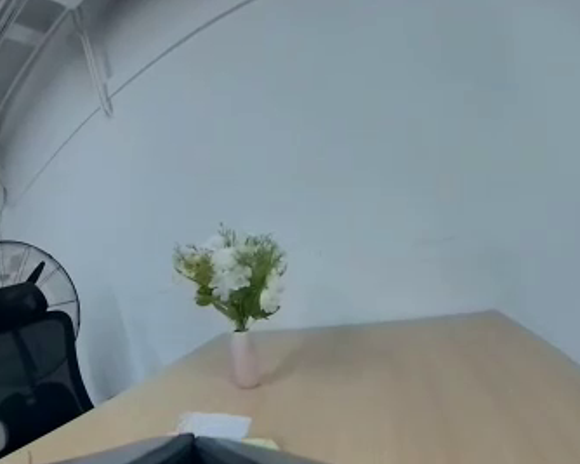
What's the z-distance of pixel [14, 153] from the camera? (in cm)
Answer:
Around 157 centimeters.
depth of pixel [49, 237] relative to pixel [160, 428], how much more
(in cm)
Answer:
Pixel [49, 237] is farther by 105 centimeters.
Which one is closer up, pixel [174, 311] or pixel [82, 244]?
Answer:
Going with pixel [174, 311].
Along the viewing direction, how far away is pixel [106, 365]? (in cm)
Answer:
120 centimeters.
